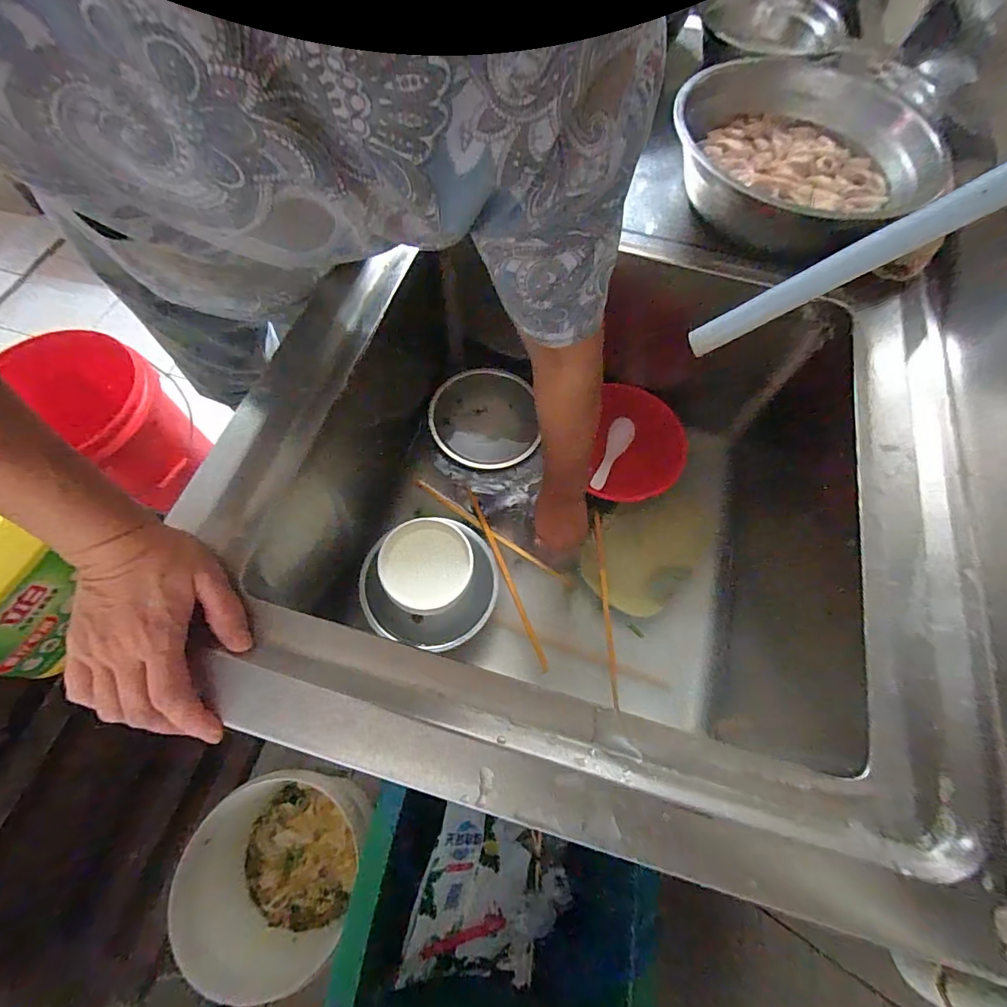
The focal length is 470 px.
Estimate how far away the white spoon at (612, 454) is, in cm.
66.2
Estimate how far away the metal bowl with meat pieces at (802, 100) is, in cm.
52.5
